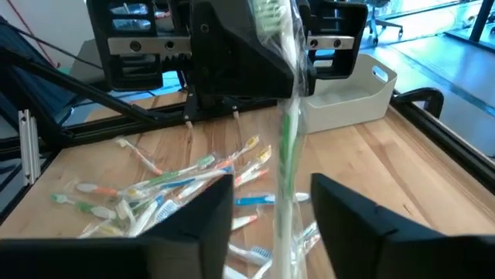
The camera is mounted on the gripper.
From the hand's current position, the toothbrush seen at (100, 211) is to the left.
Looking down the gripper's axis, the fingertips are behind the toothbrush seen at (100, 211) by 21.6 centimetres.
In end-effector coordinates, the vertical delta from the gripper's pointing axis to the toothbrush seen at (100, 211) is 17.8 centimetres down.
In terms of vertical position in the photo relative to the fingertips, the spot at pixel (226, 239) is further down.
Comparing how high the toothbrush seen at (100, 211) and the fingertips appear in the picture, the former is lower.
